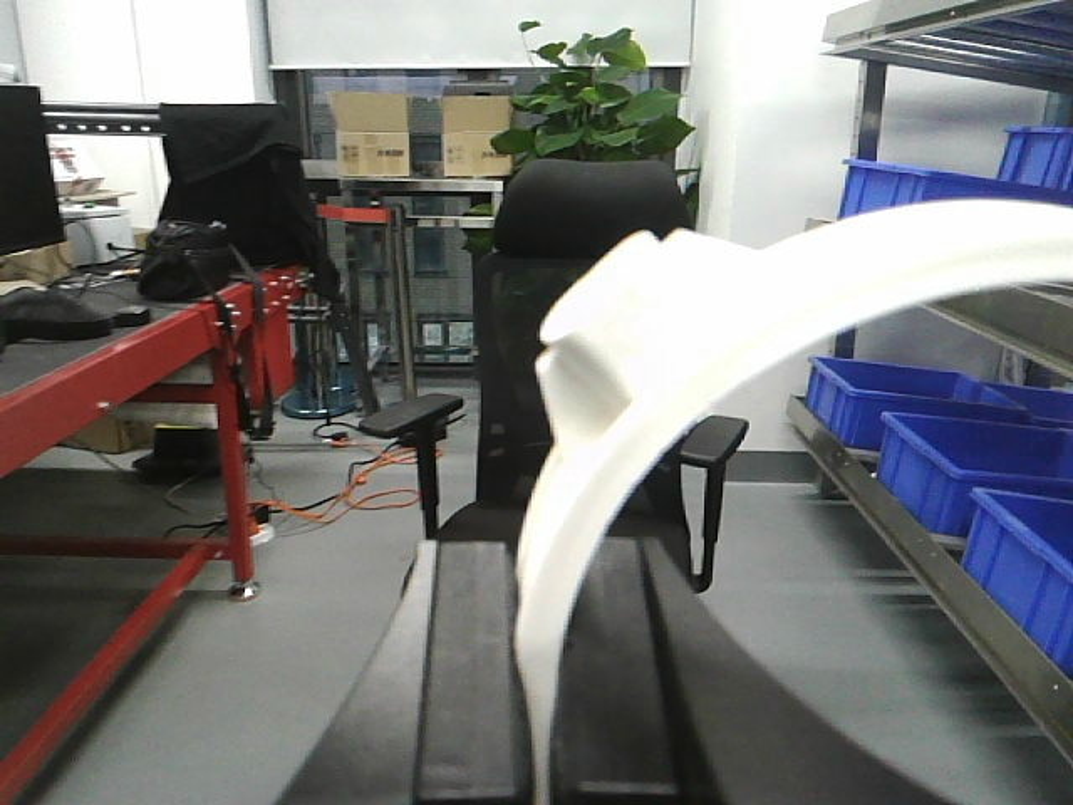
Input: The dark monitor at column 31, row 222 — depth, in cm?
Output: Roughly 166.7 centimeters from the viewpoint.
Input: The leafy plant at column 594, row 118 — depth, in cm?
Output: Roughly 293.3 centimeters from the viewpoint.
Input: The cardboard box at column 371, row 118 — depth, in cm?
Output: Roughly 295.6 centimeters from the viewpoint.
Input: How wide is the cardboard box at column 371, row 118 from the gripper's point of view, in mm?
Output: I'd estimate 252 millimeters.
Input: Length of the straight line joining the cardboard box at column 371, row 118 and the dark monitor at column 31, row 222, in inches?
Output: Straight line: 58.5 inches.
